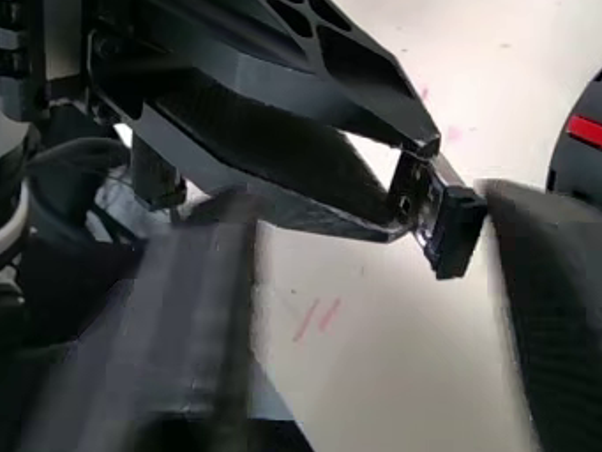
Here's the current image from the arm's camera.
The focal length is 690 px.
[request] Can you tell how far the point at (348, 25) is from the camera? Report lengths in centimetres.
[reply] 10.8 centimetres
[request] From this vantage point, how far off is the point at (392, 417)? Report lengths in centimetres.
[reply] 24.3 centimetres
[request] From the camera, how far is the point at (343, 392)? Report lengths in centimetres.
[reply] 26.5 centimetres
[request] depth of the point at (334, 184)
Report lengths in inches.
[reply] 4.4 inches
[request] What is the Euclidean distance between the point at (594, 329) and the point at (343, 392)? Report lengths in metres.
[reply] 0.208 metres
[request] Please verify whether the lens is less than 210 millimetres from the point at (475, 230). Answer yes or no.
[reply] yes
